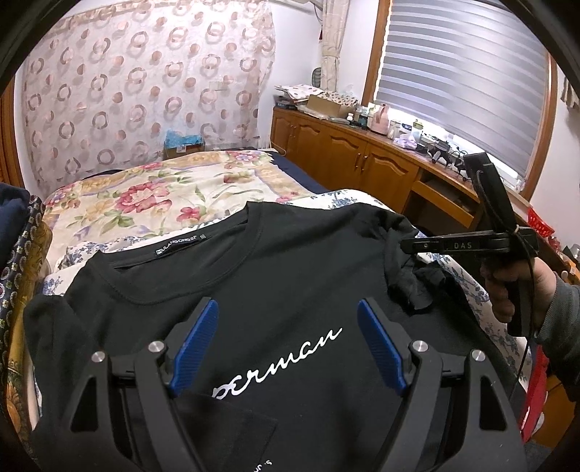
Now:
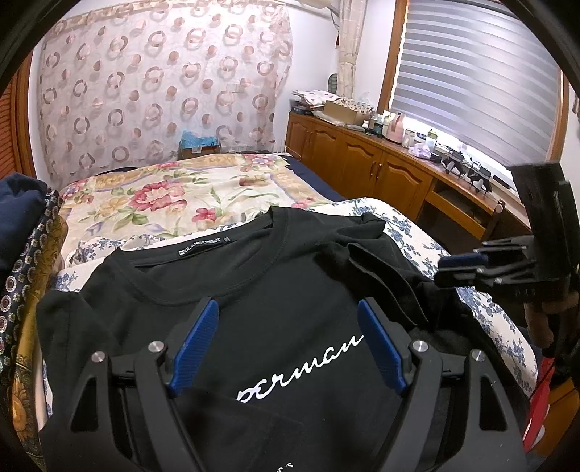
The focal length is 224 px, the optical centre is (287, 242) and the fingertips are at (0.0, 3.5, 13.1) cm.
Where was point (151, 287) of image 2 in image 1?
[128, 287]
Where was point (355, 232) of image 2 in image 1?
[335, 224]
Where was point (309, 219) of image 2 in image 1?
[284, 213]
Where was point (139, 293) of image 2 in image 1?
[117, 294]
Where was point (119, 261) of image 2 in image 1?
[98, 264]
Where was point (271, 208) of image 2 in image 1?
[247, 203]
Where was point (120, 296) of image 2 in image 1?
[99, 298]
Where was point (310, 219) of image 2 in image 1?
[285, 212]
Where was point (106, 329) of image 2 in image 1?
[86, 331]
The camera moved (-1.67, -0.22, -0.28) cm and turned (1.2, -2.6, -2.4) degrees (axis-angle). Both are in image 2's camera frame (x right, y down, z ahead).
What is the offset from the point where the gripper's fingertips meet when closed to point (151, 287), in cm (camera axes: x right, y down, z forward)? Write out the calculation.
Same point in image 1: (128, 287)
Lens distortion: too large to triangulate
Depth by eye ≈ 17.8 cm
Right of the camera ≈ -12.8 cm
Down from the camera ≈ 4.2 cm
Offset = (right, down, depth) - fingertips = (-12.8, 4.2, 17.8) - (0.0, 3.5, 13.1) = (-12.8, 0.7, 4.7) cm
Would the fingertips close on that exact spot? no
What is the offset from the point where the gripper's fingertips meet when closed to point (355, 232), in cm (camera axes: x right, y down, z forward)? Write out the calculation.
Same point in image 1: (335, 224)
Lens distortion: too large to triangulate
Depth by eye ≈ 27.3 cm
Right of the camera ≈ 8.6 cm
Down from the camera ≈ -1.2 cm
Offset = (right, down, depth) - fingertips = (8.6, -1.2, 27.3) - (0.0, 3.5, 13.1) = (8.6, -4.7, 14.2) cm
Would the fingertips close on that exact spot? no
